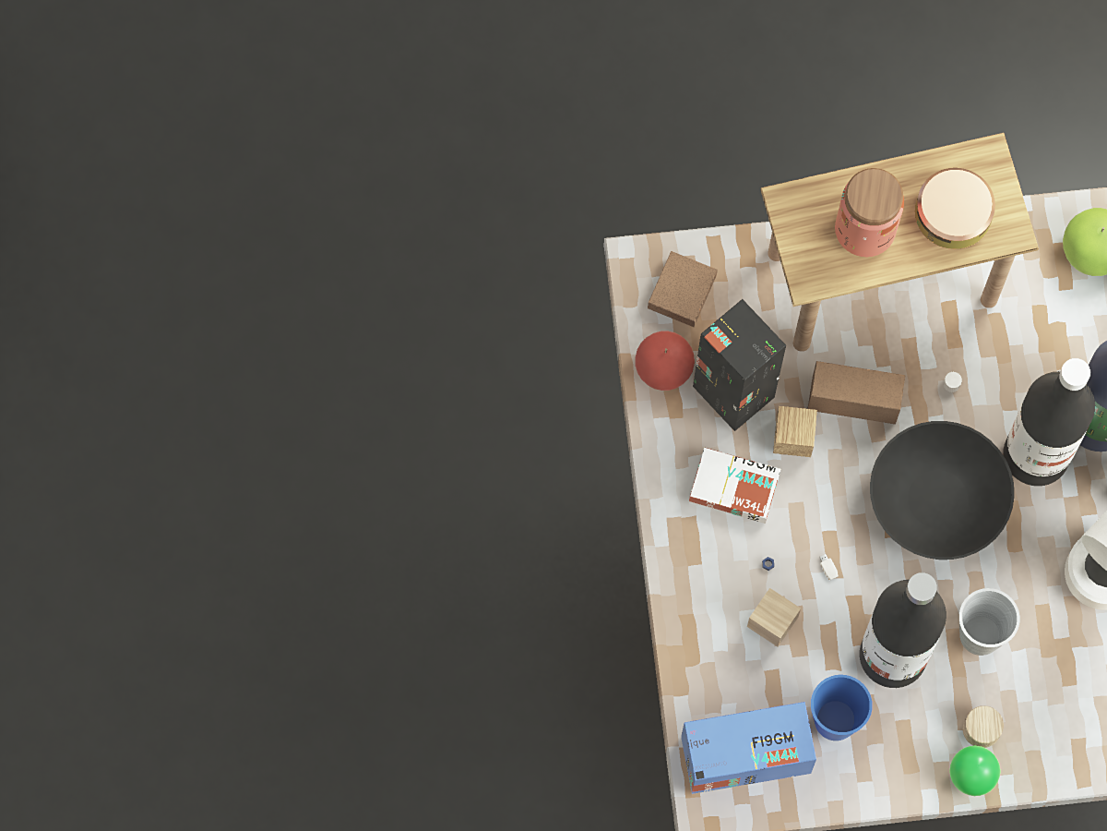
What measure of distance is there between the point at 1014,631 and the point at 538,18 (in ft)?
4.447

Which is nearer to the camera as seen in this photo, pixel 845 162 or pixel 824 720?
pixel 824 720

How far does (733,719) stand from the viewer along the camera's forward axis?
3889 mm

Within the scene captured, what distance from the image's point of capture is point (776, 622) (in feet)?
12.984

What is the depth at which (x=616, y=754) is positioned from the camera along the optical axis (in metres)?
4.594

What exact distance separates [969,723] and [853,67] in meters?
1.240

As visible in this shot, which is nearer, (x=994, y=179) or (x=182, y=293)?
(x=994, y=179)

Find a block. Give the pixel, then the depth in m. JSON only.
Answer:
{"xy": [794, 431], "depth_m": 4.021}

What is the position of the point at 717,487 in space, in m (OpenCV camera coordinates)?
(0.184, 0.081, 4.023)

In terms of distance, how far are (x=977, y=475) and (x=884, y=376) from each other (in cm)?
15.5

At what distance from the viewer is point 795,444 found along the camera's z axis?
4.017 meters

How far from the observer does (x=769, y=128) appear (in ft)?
15.915

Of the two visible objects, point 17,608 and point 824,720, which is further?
point 17,608

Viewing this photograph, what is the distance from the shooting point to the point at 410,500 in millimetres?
4691

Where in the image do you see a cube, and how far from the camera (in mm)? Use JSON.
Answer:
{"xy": [773, 617], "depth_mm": 3959}

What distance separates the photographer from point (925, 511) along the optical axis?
4.036 m

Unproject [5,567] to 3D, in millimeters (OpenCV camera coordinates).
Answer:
(-713, 197, 4660)

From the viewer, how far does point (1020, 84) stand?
4.873 m

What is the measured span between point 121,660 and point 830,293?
120.4 centimetres
